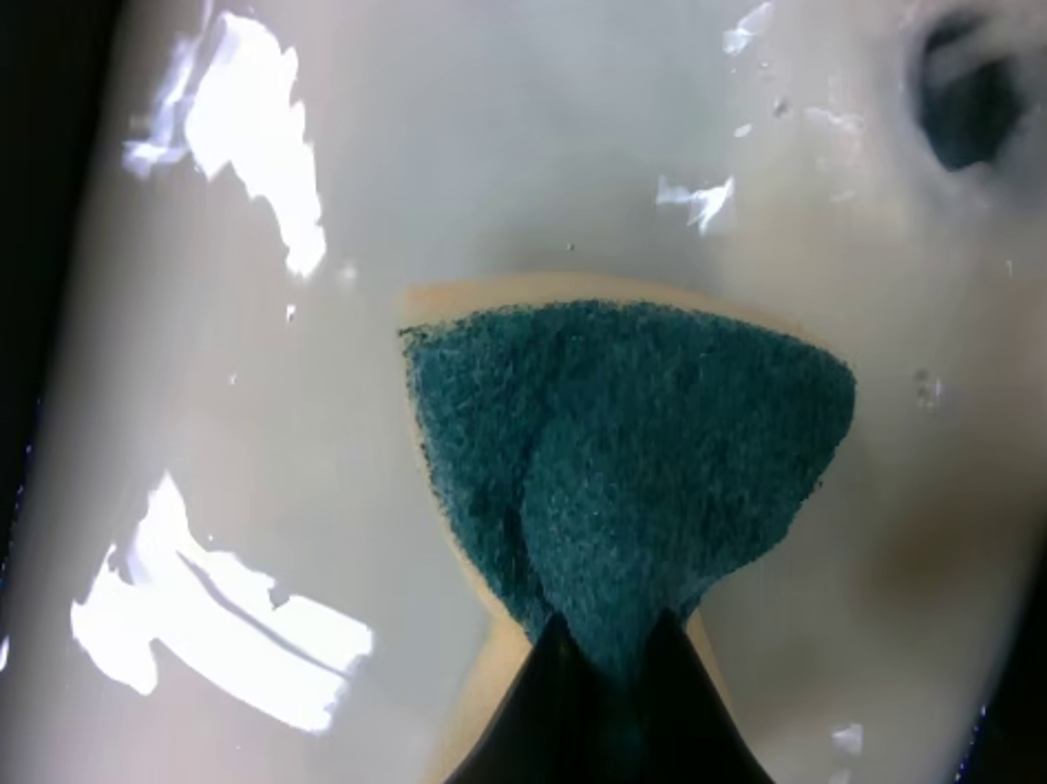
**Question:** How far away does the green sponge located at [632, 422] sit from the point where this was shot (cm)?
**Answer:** 9.8 centimeters.

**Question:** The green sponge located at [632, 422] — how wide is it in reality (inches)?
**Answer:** 1.9 inches.

